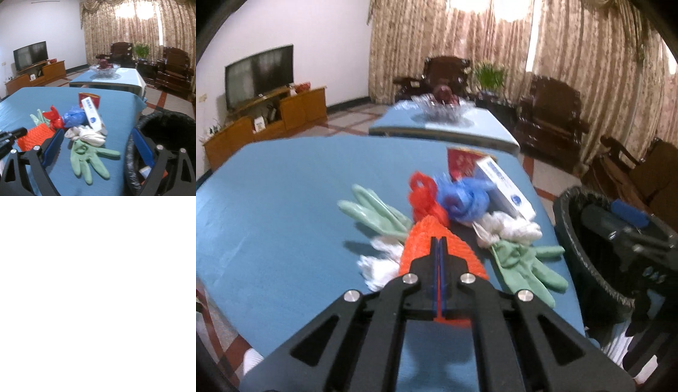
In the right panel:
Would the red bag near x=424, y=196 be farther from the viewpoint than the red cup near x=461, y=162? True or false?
False
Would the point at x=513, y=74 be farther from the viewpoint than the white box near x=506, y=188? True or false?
True
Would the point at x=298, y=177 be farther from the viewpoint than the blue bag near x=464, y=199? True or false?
True
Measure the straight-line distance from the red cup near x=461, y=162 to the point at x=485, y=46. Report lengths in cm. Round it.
276 cm
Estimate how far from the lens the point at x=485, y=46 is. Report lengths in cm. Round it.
197 cm
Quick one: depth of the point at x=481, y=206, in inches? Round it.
10 in
